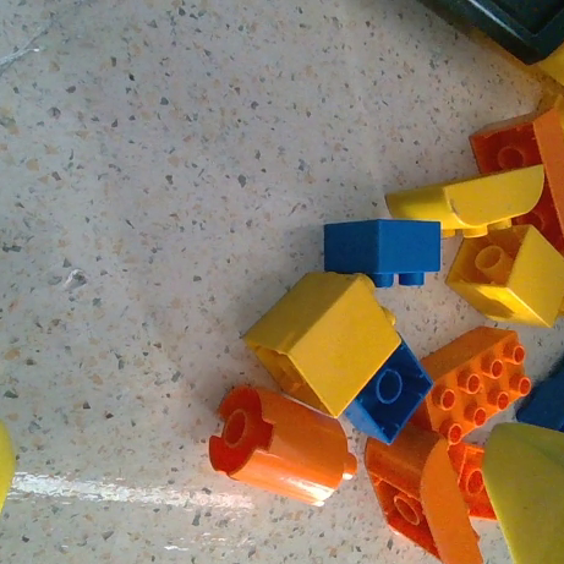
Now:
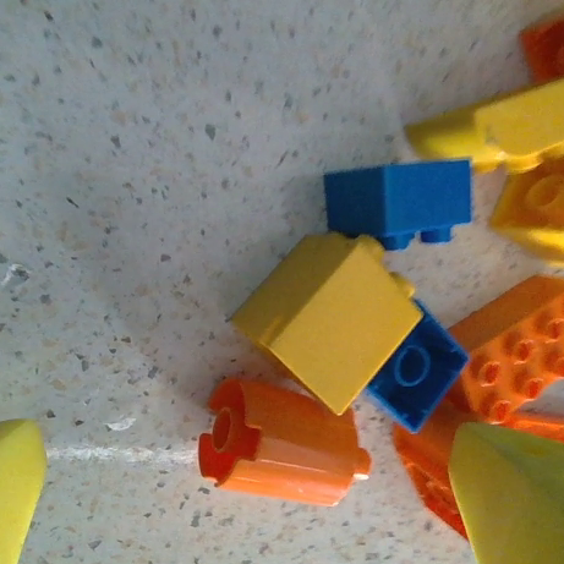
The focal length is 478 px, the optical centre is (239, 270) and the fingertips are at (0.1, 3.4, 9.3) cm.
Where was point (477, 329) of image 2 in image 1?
[437, 364]
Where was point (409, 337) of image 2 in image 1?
[390, 359]
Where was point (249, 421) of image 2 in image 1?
[265, 417]
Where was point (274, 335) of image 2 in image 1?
[292, 344]
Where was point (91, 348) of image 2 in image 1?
[128, 349]
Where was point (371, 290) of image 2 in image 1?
[365, 316]
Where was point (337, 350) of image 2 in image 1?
[338, 362]
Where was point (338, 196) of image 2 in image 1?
[335, 243]
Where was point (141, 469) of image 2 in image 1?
[156, 465]
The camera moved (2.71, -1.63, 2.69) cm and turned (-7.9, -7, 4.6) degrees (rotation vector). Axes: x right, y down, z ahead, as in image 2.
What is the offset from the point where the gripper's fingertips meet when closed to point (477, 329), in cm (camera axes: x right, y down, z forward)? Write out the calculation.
In image 1: (437, 364)
Lens distortion: small
With the camera's turn undone = (437, 364) rotated by (7.9, 7, -4.6) degrees = (510, 281)
Shift in y = 281 - 329 = -48 px
Pixels from centre = 281 - 270 = 11 px
Depth = (focal length * move down - pixels from centre * move ahead) / shift = (478 * (-1.63) - 11 * 2.69) / (-48) = (-779.14 - 29.59) / (-48) = -808.73 / (-48) = 16.8 cm
Right of the camera = (x - centre x) * depth / focal length = (477 - 239) * 16.8 / 478 = 8.4 cm
Down from the camera = (y - centre y) * depth / focal length = (329 - 270) * 16.8 / 478 = 2.1 cm
Offset = (right, down, depth) - fingertips = (8.4, 2.1, 16.8) - (0.1, 3.4, 9.3) = (8.3, -1.3, 7.5) cm
Between the fingers? no
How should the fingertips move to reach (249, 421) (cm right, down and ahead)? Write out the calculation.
In image 1: (265, 417)
Lens distortion: small
With the camera's turn undone = (265, 417) rotated by (7.9, 7, -4.6) degrees = (331, 344)
Shift in x = 331 - 249 = 82 px
Pixels from centre = 331 - 239 = 92 px
Depth = (focal length * move right - pixels from centre * move ahead) / shift = (478 * 2.71 - 92 * 2.69) / 82 = (1295.38 - 247.48) / 82 = 1047.9 / 82 = 12.8 cm
Right of the camera = (x - centre x) * depth / focal length = (249 - 239) * 12.8 / 478 = 0.3 cm
Down from the camera = (y - centre y) * depth / focal length = (421 - 270) * 12.8 / 478 = 4.0 cm
Offset = (right, down, depth) - fingertips = (0.3, 4.0, 12.8) - (0.1, 3.4, 9.3) = (0.2, 0.6, 3.5) cm
Between the fingers? no
